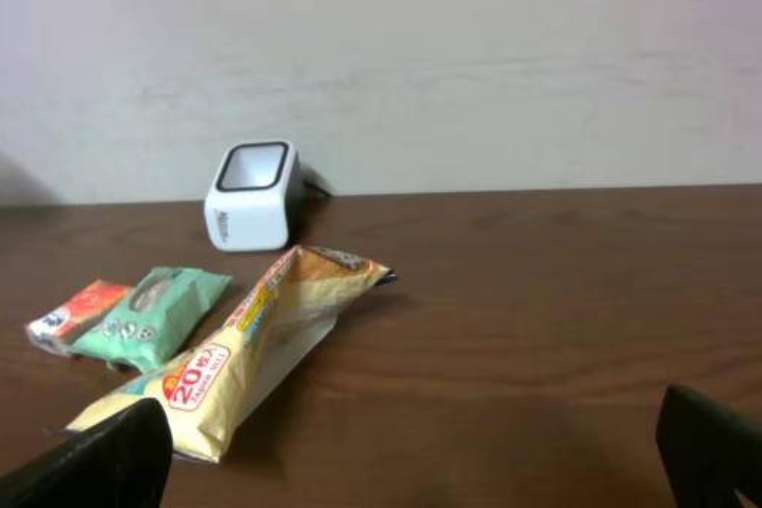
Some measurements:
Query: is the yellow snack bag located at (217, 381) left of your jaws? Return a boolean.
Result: true
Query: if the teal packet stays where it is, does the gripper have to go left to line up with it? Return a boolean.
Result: true
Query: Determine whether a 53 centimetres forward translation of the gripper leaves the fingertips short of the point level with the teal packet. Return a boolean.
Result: false
